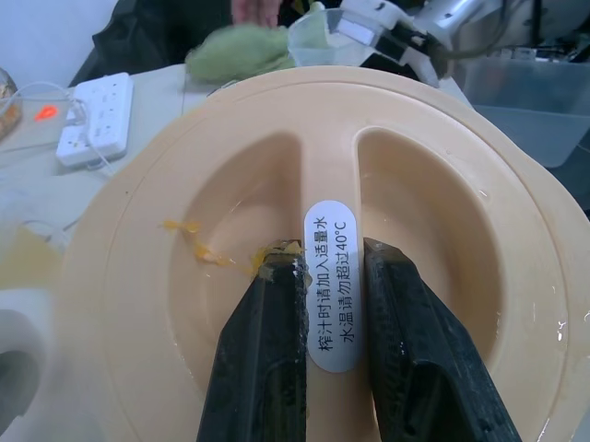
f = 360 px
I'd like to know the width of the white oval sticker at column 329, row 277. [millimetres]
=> Approximately 12 mm
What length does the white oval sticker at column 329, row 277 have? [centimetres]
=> Approximately 4.2 cm
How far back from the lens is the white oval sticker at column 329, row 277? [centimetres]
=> Approximately 8.7 cm
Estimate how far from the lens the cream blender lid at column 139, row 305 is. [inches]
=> Approximately 3.7 in
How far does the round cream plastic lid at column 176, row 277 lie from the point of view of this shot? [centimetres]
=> Approximately 10.0 cm
